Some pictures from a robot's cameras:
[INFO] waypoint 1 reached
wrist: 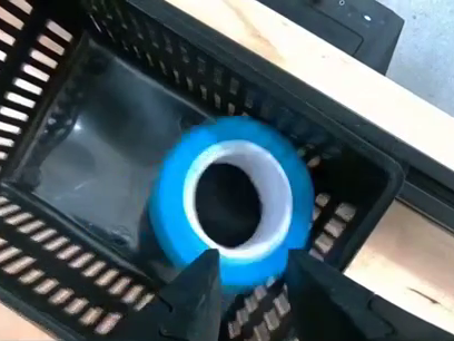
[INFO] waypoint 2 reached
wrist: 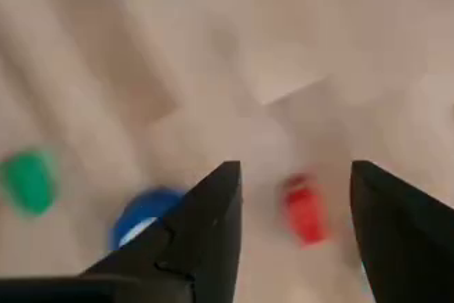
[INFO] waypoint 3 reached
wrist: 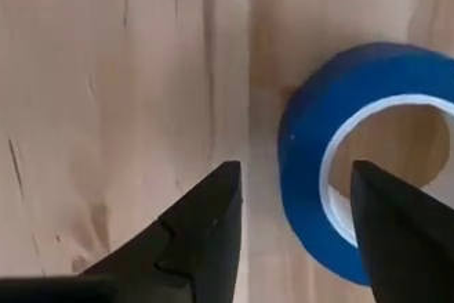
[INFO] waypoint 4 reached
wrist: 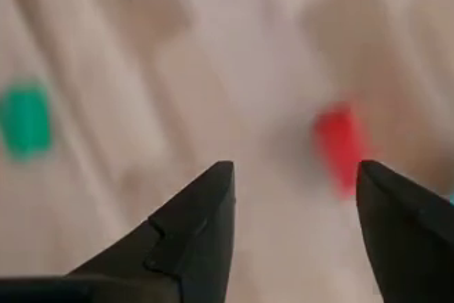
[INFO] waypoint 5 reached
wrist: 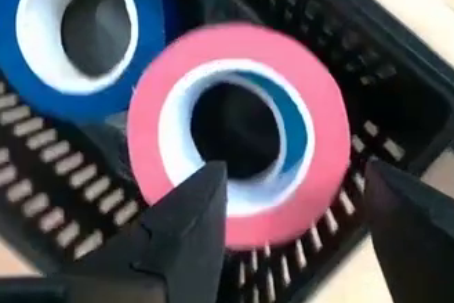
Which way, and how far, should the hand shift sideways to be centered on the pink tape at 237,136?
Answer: left by 1.8 cm
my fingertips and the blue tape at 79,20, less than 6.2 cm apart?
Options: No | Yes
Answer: No
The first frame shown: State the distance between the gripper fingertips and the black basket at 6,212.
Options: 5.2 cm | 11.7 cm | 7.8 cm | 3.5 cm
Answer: 11.7 cm
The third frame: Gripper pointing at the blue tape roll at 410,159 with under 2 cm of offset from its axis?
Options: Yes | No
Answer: No
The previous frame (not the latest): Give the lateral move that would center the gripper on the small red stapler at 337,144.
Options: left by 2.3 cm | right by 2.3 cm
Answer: right by 2.3 cm
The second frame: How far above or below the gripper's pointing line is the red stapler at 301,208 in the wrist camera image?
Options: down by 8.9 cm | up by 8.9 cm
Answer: down by 8.9 cm
